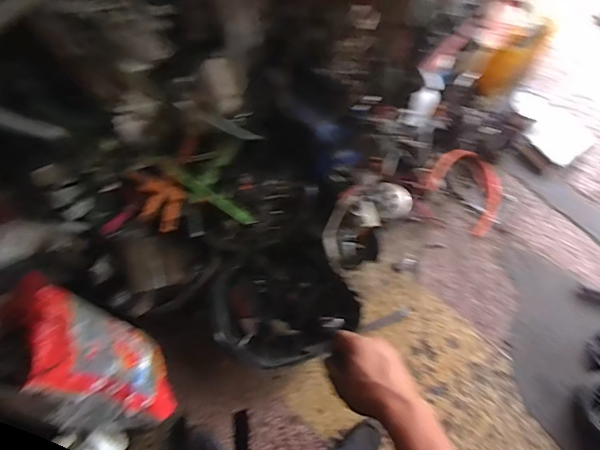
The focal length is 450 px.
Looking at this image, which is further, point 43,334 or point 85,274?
point 85,274

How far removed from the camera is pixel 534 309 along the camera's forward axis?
57.64 inches

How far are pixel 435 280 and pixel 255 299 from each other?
573 mm

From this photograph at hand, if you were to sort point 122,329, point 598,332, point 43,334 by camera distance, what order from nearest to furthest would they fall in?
point 43,334, point 122,329, point 598,332

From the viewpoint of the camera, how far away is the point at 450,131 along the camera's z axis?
4.874ft

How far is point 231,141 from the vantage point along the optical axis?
1.186 meters

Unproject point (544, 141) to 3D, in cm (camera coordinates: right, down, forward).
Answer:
(84.9, -29.2, 150.3)

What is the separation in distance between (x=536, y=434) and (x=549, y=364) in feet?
0.858

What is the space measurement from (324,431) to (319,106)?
0.909 meters

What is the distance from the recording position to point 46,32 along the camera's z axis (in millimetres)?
703

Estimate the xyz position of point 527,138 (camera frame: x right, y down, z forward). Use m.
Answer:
(0.797, -0.303, 1.519)

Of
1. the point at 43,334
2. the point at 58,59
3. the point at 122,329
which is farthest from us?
the point at 122,329

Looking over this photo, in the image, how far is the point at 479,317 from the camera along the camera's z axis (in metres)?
1.376

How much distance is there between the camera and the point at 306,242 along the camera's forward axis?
1.324 meters

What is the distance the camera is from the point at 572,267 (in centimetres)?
140.1

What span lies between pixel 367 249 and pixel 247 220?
1.157 ft

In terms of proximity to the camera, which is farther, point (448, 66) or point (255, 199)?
point (448, 66)

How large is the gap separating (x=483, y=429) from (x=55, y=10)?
4.614ft

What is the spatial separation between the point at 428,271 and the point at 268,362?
1.889 ft

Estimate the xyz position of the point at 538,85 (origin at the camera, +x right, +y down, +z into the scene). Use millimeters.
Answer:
(876, -512, 1588)

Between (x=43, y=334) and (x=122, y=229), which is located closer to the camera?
(x=43, y=334)

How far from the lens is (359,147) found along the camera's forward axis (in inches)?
49.49

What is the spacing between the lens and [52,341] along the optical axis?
917 millimetres
